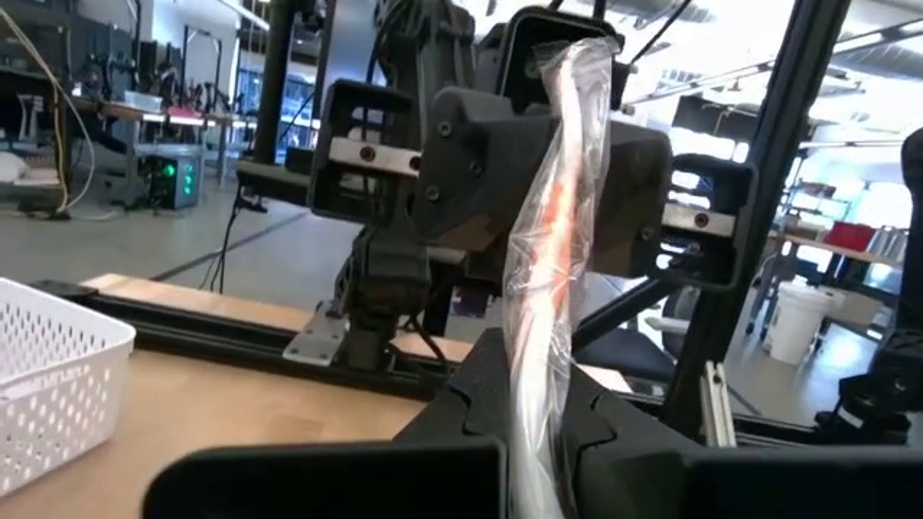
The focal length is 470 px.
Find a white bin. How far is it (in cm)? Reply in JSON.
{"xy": [805, 303], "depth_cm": 349.6}
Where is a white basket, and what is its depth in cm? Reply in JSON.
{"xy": [65, 345], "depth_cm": 36.1}
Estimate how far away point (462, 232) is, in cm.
17.4
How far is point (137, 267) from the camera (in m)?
2.76
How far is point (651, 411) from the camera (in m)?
0.55
